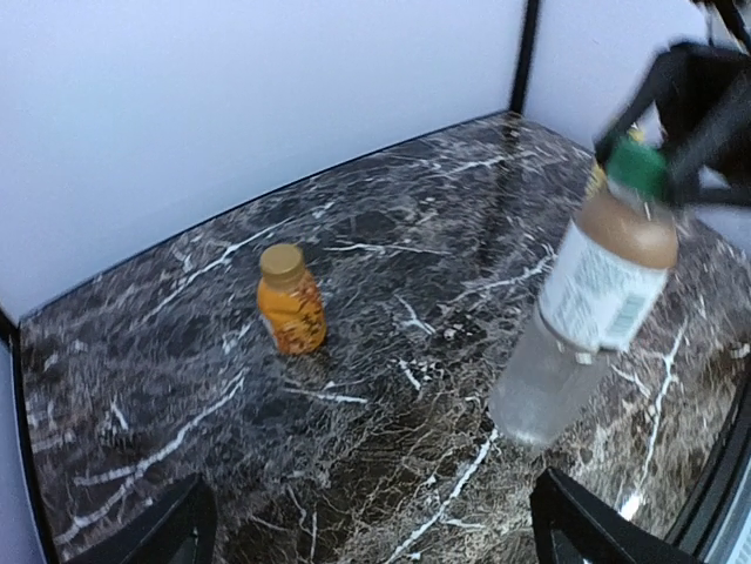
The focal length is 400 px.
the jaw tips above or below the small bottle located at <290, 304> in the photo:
below
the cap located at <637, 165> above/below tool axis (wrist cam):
up 8 cm
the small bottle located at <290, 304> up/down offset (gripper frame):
down 8 cm
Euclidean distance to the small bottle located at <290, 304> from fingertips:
29 cm
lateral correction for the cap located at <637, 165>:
right 10 cm
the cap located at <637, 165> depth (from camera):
13 cm
